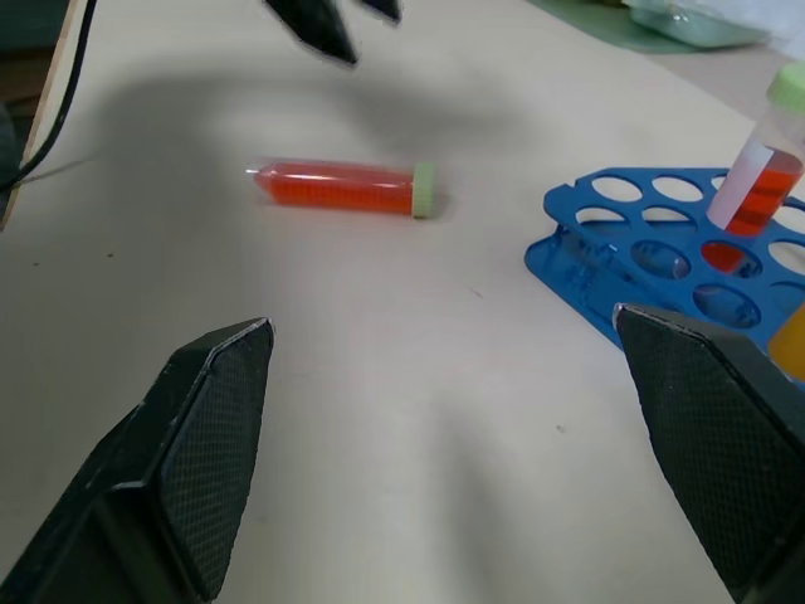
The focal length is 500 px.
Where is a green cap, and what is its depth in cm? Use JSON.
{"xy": [786, 91], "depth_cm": 21.0}
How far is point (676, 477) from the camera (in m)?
0.080
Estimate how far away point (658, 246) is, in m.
0.249
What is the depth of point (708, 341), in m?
0.073
